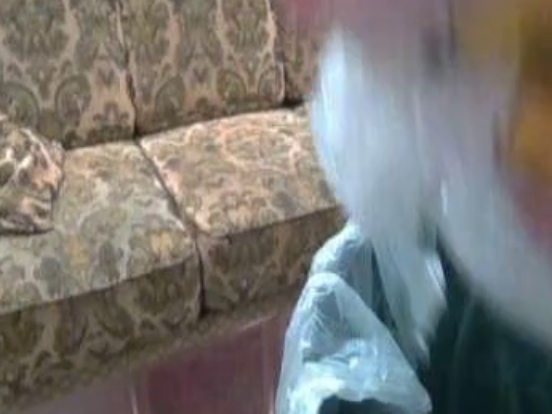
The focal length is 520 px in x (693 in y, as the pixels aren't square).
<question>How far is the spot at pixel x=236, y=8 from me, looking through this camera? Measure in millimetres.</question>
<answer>About 1773 mm.</answer>
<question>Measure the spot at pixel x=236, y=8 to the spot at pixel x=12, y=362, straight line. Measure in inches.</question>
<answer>About 43.6 in.</answer>
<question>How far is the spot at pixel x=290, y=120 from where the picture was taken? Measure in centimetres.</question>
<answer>About 175.9 cm.</answer>
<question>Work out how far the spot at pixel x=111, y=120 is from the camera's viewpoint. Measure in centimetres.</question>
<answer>About 162.8 cm.</answer>
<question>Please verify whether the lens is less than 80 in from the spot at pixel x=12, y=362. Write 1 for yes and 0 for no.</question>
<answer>1</answer>
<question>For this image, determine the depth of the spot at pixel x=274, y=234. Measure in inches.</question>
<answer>About 50.2 in.</answer>
